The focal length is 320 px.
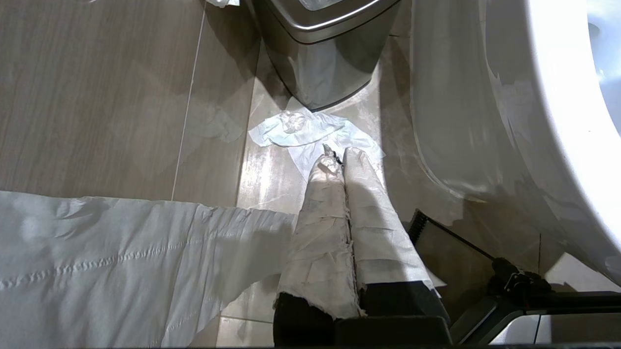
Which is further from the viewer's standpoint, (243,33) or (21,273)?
(243,33)

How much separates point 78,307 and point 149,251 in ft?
0.13

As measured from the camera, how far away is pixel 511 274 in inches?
18.31

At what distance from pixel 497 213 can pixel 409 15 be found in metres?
0.47

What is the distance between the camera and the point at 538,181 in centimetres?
26.3

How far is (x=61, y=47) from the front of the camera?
0.20 meters

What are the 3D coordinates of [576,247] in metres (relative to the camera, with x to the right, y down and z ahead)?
(0.229, 0.063, 0.271)

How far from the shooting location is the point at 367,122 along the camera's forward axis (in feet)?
2.15

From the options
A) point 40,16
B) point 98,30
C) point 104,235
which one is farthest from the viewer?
point 98,30

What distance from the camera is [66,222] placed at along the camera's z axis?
9.9cm

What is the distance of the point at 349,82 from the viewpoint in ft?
1.93

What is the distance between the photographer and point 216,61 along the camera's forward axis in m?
0.47

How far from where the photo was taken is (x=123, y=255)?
13.0 cm

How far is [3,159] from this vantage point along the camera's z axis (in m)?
0.18

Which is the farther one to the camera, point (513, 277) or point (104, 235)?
point (513, 277)

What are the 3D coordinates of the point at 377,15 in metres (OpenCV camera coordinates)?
(0.083, -0.197, 0.397)

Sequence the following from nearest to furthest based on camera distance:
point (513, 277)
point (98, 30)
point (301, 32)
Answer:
point (98, 30), point (301, 32), point (513, 277)

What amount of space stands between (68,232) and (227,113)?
1.511ft

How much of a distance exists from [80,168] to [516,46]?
35.5cm

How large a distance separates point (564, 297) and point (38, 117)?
1.882ft

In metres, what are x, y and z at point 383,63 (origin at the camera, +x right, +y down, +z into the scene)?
(0.158, -0.241, 0.692)

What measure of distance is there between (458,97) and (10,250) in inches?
20.24

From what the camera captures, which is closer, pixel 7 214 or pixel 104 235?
pixel 7 214
